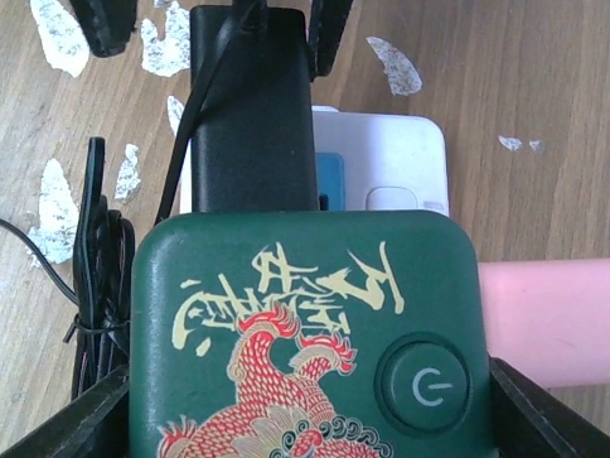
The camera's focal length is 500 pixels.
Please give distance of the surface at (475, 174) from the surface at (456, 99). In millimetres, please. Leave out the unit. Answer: 30
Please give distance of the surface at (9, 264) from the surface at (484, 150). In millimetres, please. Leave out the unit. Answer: 167
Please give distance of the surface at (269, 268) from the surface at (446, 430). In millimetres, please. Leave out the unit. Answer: 36
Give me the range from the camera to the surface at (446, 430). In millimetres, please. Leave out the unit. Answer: 73
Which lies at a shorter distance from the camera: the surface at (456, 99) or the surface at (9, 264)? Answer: surface at (9, 264)
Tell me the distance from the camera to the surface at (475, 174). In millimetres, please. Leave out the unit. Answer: 182
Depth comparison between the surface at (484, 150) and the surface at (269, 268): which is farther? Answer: surface at (484, 150)
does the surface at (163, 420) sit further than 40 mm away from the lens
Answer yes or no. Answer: Yes
